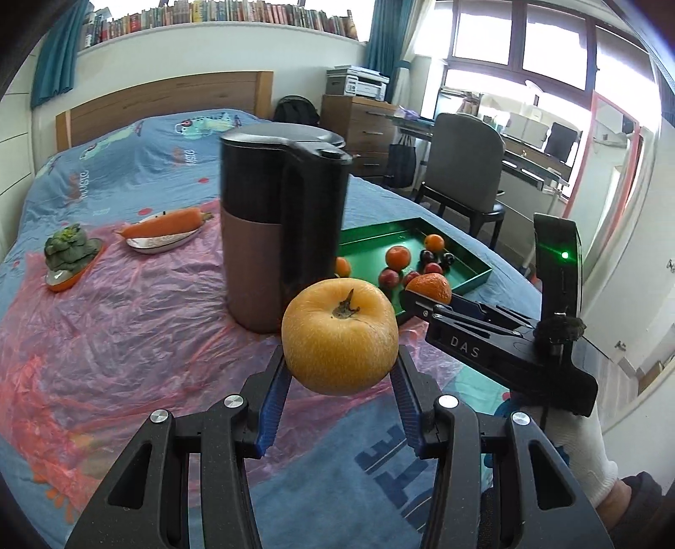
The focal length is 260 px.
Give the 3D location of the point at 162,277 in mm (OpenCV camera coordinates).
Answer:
(-282, -12, 345)

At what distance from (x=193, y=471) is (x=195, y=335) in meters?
0.173

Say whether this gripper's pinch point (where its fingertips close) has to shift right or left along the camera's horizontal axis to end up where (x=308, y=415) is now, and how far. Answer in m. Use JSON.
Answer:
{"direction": "left", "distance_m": 0.030}

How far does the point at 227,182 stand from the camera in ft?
0.714

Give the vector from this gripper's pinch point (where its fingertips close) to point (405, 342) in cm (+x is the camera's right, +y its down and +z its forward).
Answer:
(8.4, 3.7, 18.2)

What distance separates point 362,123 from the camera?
1.618 m

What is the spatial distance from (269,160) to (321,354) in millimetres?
171

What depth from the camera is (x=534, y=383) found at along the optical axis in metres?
0.104

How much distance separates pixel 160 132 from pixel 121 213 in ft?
2.125

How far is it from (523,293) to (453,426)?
50.7 centimetres

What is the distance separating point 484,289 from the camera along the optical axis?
43.8 cm

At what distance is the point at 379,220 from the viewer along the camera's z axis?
603mm

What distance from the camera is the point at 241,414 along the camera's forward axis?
6.9 centimetres

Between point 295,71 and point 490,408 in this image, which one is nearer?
point 490,408

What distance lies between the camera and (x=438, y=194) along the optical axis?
1.221 meters

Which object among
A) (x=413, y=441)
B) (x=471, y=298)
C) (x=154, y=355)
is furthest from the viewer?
(x=471, y=298)

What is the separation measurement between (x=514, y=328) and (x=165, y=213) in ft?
2.316

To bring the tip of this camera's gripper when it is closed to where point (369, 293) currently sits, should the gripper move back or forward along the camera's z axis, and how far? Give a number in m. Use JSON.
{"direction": "back", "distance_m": 0.019}

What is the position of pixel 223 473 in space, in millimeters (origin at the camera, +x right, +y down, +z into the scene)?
(-27, 45, 45)

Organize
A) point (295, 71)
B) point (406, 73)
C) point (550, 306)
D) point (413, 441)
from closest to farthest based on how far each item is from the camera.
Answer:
point (413, 441), point (550, 306), point (295, 71), point (406, 73)

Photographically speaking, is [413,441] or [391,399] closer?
[413,441]

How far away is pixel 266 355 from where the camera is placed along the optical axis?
284 millimetres

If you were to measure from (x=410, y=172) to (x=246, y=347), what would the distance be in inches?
74.38

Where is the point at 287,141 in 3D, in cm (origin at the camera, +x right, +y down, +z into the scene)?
(-4.2, -11.5, 18.3)

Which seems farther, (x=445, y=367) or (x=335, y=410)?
(x=445, y=367)

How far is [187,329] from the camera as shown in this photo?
0.293 m

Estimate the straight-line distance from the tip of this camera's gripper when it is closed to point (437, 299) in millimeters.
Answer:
131
